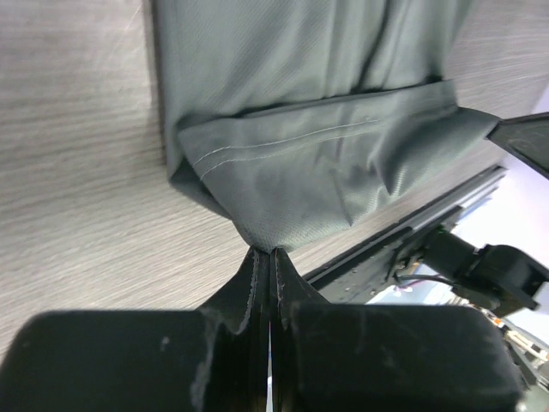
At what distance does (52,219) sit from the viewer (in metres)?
0.134

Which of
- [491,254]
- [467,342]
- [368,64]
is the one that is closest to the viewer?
[467,342]

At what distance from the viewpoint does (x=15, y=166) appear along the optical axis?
0.381 feet

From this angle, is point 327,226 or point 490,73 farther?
point 490,73

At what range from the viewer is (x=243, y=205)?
149 millimetres

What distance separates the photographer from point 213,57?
141 millimetres

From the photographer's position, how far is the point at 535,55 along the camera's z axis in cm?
43.1

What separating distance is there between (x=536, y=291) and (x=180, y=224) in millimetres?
454

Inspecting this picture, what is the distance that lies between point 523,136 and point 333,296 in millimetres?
245

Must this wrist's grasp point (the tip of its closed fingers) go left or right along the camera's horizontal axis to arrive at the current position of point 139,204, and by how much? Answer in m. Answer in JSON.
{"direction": "left", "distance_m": 0.060}

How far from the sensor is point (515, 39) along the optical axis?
36.0cm

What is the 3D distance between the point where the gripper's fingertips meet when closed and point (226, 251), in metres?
0.076

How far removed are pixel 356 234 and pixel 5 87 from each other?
0.302 m

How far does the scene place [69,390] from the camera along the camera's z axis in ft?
0.097

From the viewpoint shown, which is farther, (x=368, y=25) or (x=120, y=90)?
(x=368, y=25)

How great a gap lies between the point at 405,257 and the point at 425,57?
0.306 metres

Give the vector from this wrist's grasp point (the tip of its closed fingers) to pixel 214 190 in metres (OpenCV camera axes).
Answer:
(-0.024, -0.026, 0.001)

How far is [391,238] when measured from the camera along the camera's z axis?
16.91 inches

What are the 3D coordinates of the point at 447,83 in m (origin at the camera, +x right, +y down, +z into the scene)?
(0.136, -0.098, 0.264)

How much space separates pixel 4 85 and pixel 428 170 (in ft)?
0.753

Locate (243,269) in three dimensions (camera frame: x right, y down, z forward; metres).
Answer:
(-0.010, 0.020, 0.109)

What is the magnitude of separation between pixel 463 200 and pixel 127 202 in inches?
22.59

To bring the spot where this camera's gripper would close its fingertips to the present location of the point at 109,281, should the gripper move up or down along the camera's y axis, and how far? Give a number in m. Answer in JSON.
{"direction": "down", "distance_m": 0.019}

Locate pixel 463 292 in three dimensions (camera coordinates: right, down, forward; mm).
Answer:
(255, 114, 451)

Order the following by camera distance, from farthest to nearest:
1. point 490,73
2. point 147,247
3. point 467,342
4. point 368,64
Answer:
point 490,73 → point 368,64 → point 147,247 → point 467,342

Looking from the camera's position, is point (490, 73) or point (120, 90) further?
point (490, 73)

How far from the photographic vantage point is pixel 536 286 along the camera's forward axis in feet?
1.373
